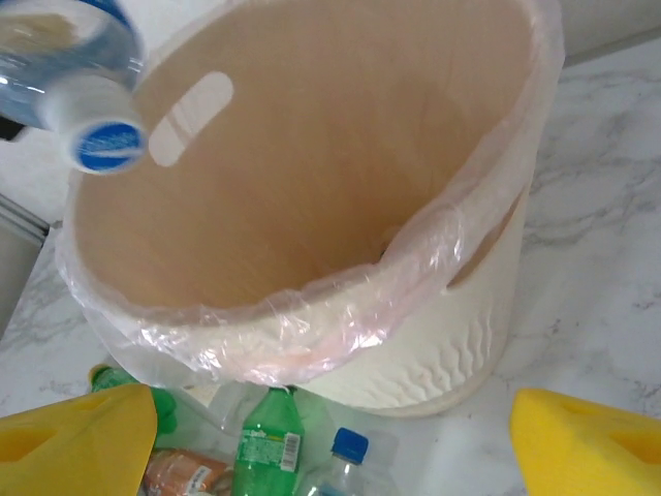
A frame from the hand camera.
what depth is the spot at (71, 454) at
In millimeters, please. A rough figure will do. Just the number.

66

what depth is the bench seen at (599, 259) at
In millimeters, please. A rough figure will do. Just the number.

399

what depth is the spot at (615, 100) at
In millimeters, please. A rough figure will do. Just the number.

485

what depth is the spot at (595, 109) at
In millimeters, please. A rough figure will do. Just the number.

490

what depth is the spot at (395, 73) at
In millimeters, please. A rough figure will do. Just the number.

314

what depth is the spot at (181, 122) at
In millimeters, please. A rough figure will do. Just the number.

304

